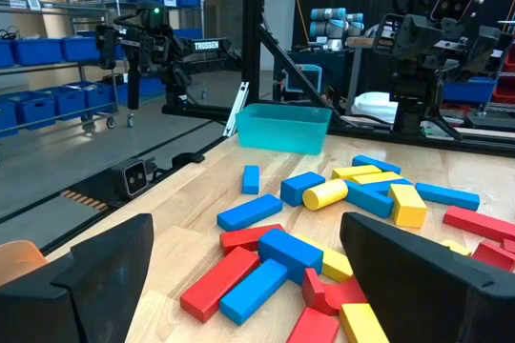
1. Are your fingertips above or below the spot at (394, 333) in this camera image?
above
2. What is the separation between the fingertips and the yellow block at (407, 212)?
35.3 centimetres
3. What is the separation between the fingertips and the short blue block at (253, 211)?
29.9 centimetres
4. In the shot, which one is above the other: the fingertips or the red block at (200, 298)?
the fingertips
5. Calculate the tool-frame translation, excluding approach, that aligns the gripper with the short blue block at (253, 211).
right: 3.4 centimetres / down: 13.2 centimetres
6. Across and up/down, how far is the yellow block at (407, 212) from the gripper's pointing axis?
right: 22.3 centimetres / down: 12.3 centimetres
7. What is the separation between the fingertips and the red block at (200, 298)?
18.9 centimetres
